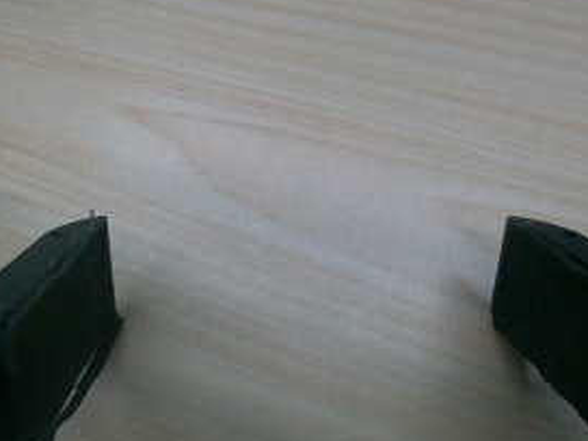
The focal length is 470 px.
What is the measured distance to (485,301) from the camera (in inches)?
4.16

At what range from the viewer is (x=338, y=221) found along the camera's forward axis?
0.371 feet

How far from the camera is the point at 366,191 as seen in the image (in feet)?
0.385

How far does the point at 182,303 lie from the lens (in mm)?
102

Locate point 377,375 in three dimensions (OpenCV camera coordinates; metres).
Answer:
(0.017, 0.031, 0.097)

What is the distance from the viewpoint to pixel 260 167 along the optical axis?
0.391 feet

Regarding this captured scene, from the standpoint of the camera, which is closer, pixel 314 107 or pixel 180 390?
pixel 180 390

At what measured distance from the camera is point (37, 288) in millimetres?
61

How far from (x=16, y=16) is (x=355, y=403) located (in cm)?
15.0

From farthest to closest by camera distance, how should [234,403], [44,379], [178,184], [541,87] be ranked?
[541,87], [178,184], [234,403], [44,379]

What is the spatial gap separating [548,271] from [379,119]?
64 millimetres

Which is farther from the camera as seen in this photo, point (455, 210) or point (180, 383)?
point (455, 210)

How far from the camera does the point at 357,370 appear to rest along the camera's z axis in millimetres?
97

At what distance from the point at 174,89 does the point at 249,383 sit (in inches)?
3.23

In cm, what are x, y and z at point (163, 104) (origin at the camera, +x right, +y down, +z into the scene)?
(-3.6, -3.2, 12.7)

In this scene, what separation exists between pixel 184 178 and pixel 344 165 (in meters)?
0.041

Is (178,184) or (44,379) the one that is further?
(178,184)

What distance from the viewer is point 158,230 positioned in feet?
0.360

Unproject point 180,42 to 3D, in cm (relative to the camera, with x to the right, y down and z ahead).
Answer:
(-3.4, -5.4, 13.9)

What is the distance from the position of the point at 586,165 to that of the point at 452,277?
0.050 metres

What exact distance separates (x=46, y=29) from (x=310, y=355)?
0.126 m

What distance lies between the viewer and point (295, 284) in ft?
0.345

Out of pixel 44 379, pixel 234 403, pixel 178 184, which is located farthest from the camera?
pixel 178 184
